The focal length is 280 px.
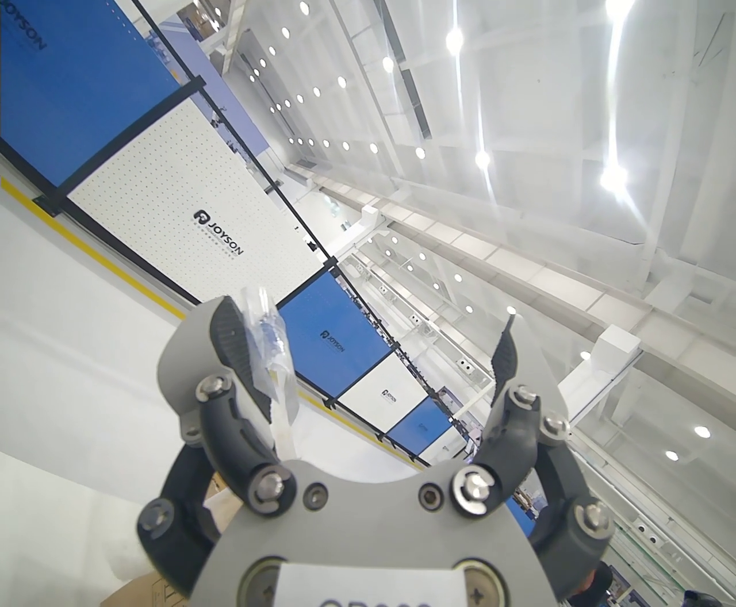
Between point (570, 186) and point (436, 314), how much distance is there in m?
7.560

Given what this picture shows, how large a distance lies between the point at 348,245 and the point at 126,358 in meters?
13.330

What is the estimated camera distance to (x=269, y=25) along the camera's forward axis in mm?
12253

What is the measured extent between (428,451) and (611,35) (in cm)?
888.1

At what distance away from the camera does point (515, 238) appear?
990.8 centimetres

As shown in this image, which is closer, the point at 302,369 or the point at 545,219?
the point at 302,369

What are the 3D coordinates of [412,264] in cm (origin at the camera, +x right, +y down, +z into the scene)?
(186.3, -201.2, 1408.7)

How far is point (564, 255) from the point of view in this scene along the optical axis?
28.792 ft

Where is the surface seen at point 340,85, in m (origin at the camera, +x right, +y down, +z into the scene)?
(-1.554, -9.367, 11.440)

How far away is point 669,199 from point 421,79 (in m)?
7.790

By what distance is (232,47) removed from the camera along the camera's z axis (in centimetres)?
1247.8

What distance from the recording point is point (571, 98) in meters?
6.000

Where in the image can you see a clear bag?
[271, 345]

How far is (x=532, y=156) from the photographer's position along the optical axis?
25.261 ft

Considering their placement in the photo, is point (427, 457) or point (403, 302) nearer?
point (427, 457)

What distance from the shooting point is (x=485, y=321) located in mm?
12764

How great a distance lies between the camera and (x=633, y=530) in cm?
889.0

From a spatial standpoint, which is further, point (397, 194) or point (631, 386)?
point (397, 194)
